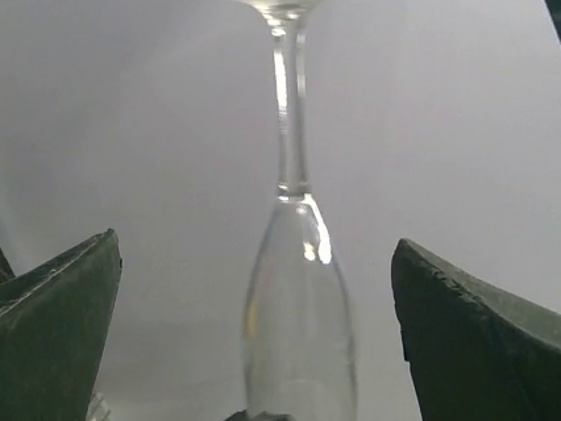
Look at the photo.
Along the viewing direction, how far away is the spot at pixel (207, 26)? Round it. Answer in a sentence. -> The estimated depth of the spot at pixel (207, 26) from the camera is 80 cm.
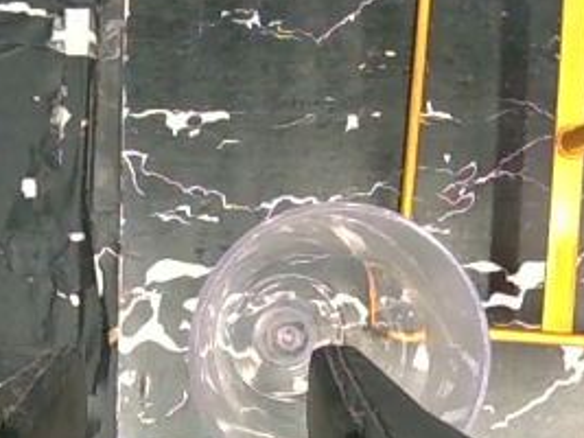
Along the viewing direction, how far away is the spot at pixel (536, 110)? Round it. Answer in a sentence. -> The estimated depth of the spot at pixel (536, 110) from the camera is 38 cm.
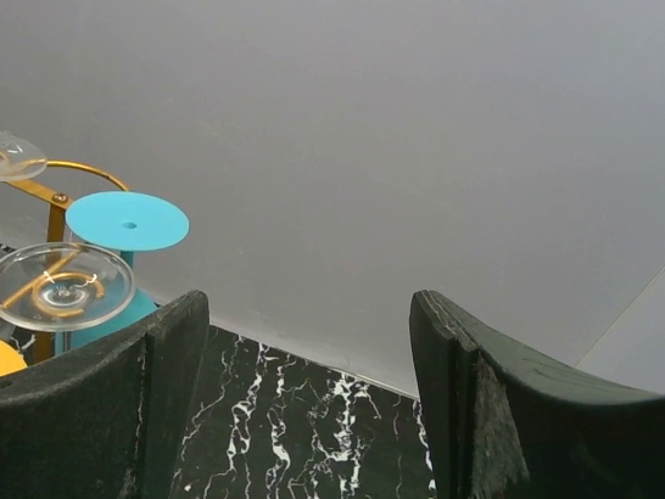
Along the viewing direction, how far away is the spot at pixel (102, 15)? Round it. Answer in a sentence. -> The estimated depth of the spot at pixel (102, 15) from the camera is 58 cm.
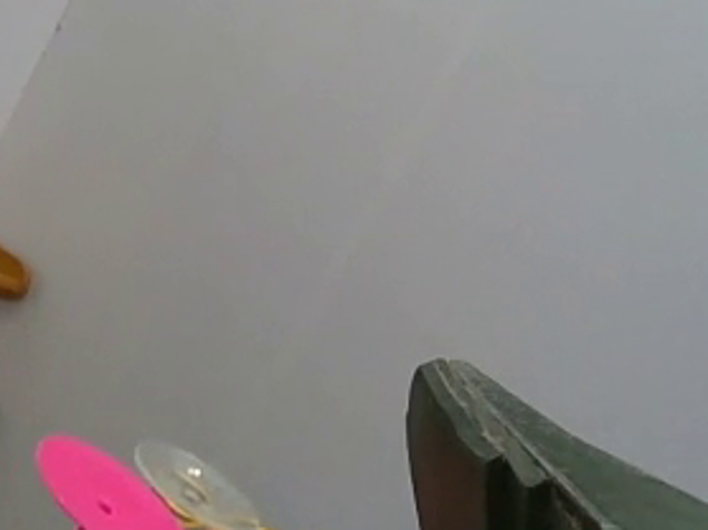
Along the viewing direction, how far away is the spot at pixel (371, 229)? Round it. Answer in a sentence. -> The estimated depth of the spot at pixel (371, 229) from the camera is 82 cm.
